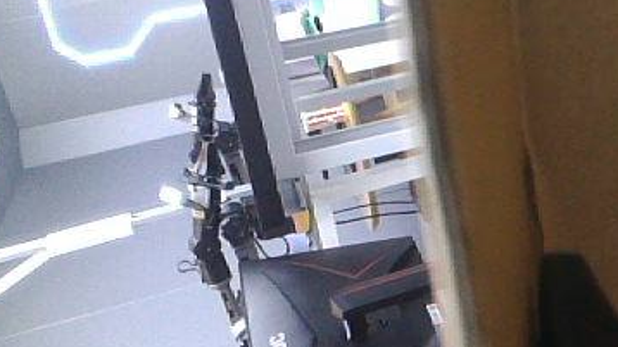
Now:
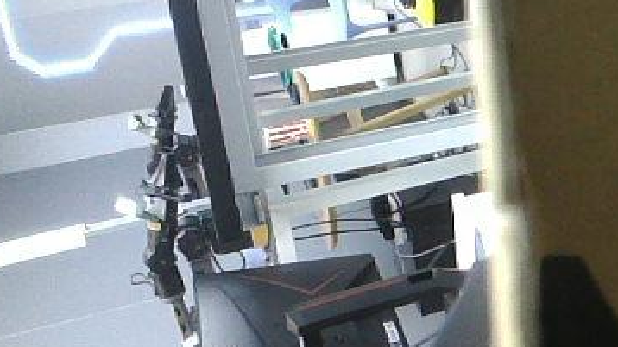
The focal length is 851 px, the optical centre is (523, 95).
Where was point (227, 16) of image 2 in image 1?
[260, 1]
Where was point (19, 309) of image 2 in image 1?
[71, 296]
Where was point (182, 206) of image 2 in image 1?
[225, 193]
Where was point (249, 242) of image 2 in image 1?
[292, 228]
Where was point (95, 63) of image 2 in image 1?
[136, 50]
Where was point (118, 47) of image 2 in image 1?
[157, 34]
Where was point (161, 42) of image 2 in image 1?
[199, 28]
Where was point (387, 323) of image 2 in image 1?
[430, 306]
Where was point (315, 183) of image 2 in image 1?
[354, 168]
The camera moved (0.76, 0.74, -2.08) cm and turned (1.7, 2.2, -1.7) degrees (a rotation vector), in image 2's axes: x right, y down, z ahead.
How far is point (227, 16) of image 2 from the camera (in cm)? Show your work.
Match in image 1: (260, 1)
Lens distortion: small
Without the rotation = (260, 1) rotated by (-1.7, -2.2, 1.7) degrees = (227, 17)
Shift in y = 17 - 16 = 1 px, too small to triangulate
Estimated depth ~ 144.3 cm
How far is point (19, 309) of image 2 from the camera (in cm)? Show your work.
Match in image 1: (71, 296)
Lens distortion: too large to triangulate
Estimated depth ~ 286.9 cm
